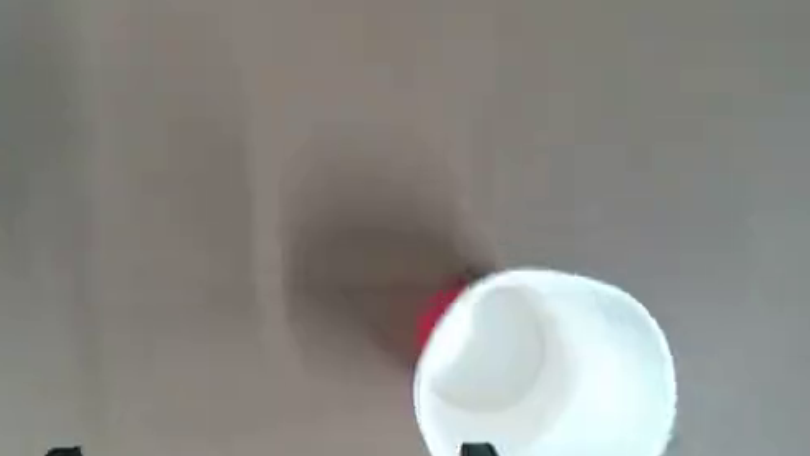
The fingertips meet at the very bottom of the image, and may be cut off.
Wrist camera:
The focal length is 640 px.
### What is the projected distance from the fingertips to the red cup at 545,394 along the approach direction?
10.5 cm

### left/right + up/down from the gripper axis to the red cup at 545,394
right: 10.4 cm, down: 2.7 cm

